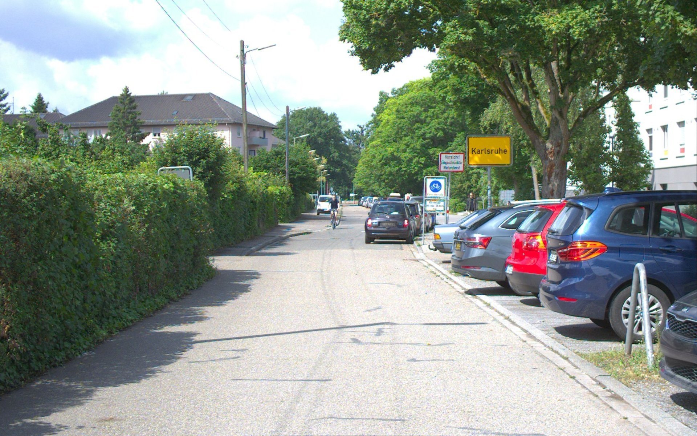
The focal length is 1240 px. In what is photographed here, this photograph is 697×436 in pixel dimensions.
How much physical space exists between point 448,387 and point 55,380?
3.31 m

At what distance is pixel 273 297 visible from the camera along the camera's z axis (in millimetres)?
19895

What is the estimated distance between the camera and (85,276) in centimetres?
1195

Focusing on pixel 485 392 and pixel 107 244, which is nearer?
pixel 485 392

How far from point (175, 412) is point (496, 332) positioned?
6.43m

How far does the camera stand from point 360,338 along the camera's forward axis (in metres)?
14.0

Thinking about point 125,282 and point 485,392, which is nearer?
point 485,392

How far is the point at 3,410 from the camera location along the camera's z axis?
8924 mm

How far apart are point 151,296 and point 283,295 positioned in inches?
137

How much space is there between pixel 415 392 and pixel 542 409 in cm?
127

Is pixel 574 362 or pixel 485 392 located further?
pixel 574 362

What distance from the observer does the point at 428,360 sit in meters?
12.0

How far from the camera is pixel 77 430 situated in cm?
825

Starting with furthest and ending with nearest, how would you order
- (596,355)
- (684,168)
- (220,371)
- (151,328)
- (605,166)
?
1. (684,168)
2. (605,166)
3. (151,328)
4. (596,355)
5. (220,371)

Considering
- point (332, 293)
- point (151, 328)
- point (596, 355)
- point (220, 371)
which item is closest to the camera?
point (220, 371)

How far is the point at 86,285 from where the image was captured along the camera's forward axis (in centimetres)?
1197

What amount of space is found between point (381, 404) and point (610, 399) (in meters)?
1.84

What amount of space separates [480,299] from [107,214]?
7.32m

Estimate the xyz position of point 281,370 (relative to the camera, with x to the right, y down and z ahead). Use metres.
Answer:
(-0.58, 1.41, 11.27)

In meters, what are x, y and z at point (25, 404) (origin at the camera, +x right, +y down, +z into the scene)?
(-2.38, 1.41, 9.25)

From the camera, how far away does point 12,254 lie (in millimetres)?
9495

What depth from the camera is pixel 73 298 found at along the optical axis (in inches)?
451

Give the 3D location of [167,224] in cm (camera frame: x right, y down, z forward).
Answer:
(-252, 15, 1752)
